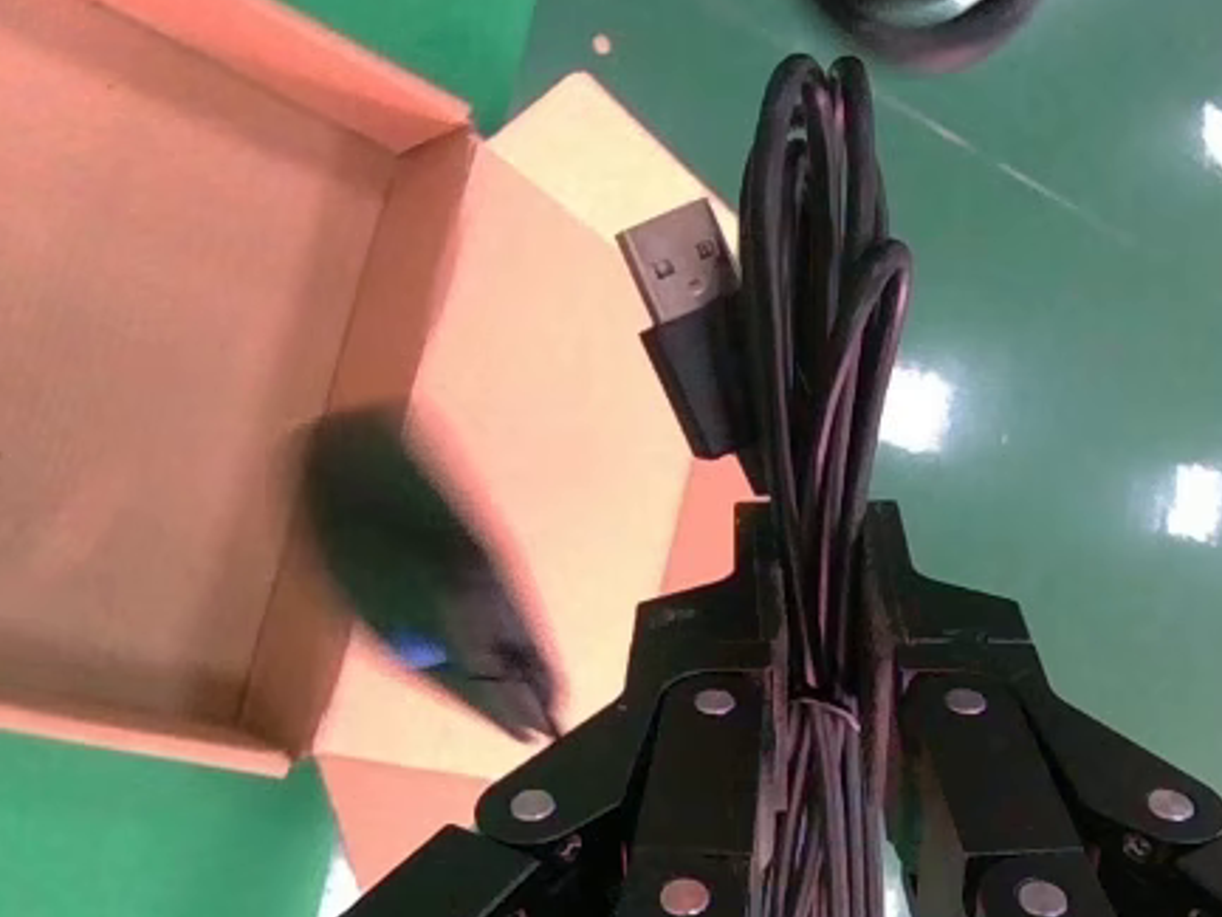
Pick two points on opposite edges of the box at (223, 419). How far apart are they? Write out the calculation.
Actual size ≈ 23.5 cm
Edges: (105, 746), (358, 49)
Size in pixels = √((358 - 105)² + (746 - 49)²) = 741 px
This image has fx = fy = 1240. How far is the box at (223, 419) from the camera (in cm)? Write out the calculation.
Distance = focal length · actual size / size in pixels = 1240 · 23.5 / 741 = 39.3 cm
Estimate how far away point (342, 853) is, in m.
0.441
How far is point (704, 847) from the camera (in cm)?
9.4
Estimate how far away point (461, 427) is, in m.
0.430
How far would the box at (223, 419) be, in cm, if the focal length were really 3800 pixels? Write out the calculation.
Distance = focal length · actual size / size in pixels = 3800 · 23.5 / 741 = 120.5 cm
